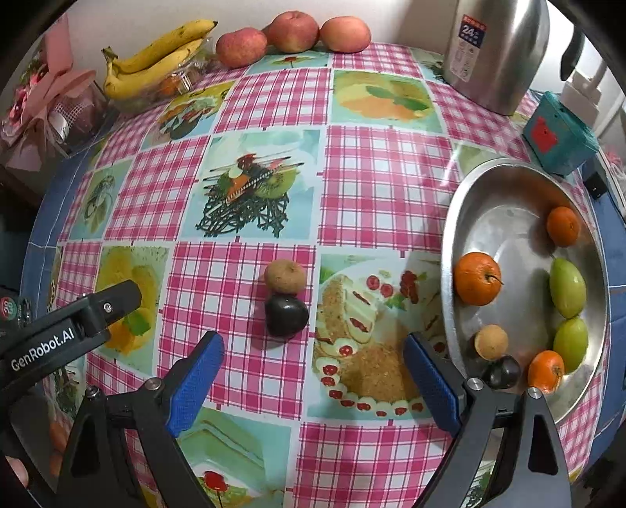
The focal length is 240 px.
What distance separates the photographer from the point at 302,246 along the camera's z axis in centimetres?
17.2

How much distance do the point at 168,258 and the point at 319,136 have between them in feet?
0.571

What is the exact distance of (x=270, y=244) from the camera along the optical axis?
0.174m

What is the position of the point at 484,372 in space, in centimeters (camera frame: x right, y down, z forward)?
(12.8, 7.7, 13.1)

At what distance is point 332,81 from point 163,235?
24.9 centimetres

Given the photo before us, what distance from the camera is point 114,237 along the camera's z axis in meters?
0.197

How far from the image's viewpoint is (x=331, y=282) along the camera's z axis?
163 mm

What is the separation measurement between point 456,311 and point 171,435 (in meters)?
0.167

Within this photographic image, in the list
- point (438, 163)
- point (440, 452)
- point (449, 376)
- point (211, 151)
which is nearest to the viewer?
point (449, 376)

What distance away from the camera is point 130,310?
10.9cm

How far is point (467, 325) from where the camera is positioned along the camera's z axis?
142 millimetres

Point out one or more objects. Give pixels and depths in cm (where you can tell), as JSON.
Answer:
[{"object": "wrapped pink bouquet", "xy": [42, 105]}, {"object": "steel thermos pot", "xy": [497, 54]}, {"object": "metal bowl", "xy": [449, 250], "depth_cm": 12.7}, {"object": "small teal box", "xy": [559, 135]}]

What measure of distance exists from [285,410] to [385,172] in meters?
0.197

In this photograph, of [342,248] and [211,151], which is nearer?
[342,248]

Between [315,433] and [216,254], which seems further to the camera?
[216,254]

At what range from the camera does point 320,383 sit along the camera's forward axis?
0.146 m

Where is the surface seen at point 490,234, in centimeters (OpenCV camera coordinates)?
(14.7, -2.9, 15.7)

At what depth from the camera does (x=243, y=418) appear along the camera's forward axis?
0.469 feet
